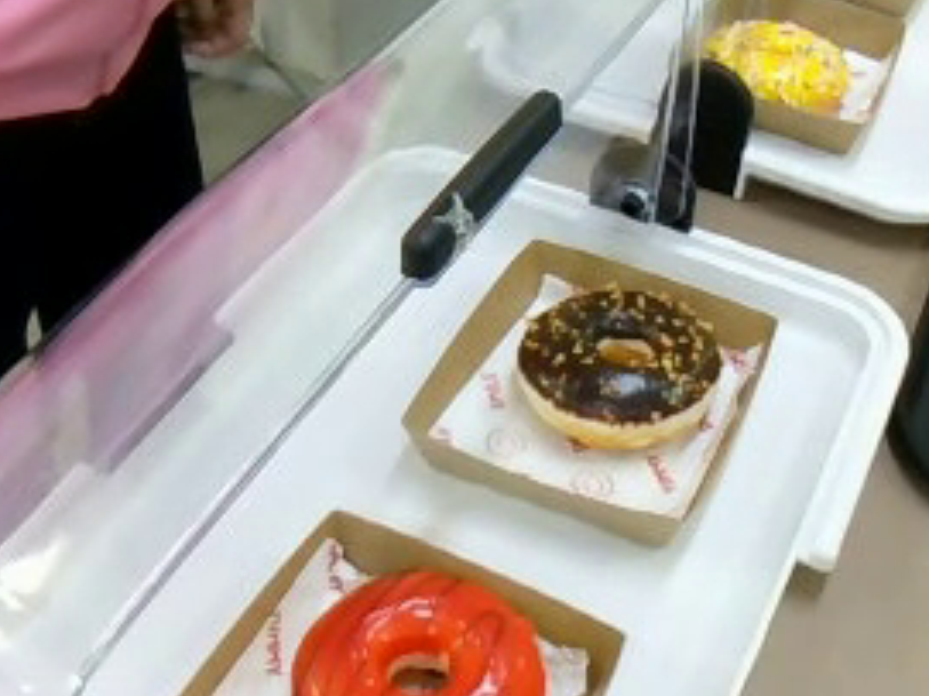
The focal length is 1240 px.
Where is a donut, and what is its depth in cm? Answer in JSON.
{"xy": [416, 677], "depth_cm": 45.5}
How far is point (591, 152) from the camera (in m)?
0.712
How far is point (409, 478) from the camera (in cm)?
54.3
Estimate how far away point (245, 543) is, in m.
0.517
